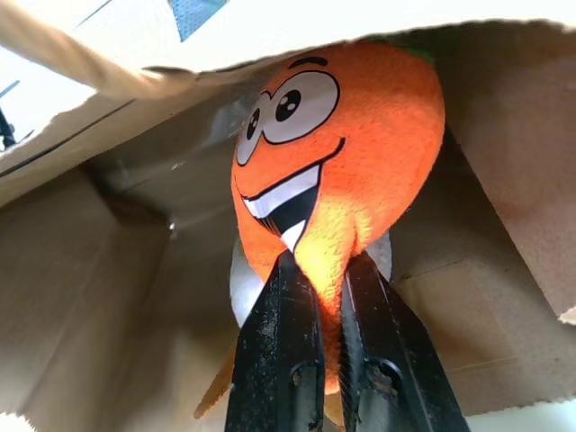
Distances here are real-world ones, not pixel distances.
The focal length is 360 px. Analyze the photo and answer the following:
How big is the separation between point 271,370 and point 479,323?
3.48 inches

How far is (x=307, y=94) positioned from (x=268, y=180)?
0.077 feet

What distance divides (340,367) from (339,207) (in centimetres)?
3.3

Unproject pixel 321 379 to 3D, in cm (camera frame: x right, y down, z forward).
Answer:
(0.7, 2.9, 6.3)

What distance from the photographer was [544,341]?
4.14 inches

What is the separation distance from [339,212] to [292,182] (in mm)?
15

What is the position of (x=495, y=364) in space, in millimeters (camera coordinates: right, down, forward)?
(65, 46, 108)

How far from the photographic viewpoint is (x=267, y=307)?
72 millimetres

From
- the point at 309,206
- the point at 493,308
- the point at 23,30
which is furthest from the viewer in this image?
the point at 493,308

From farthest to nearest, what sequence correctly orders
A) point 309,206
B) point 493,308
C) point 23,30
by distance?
point 493,308 > point 309,206 > point 23,30

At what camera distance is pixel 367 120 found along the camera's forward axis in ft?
0.25

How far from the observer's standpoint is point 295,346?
0.07m

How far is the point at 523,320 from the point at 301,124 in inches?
3.70

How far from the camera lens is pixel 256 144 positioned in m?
0.10

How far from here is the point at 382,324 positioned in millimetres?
67

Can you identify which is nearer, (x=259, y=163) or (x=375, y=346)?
(x=375, y=346)

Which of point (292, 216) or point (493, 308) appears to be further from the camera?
point (493, 308)

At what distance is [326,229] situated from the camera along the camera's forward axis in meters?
0.08

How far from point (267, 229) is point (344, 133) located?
30 mm

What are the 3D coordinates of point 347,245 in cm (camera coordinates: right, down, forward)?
(1.4, 0.6, 7.7)

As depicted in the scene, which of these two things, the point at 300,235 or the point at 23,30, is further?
the point at 300,235

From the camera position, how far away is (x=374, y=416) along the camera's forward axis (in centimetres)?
6.2

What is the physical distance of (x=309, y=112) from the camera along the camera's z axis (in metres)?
0.09
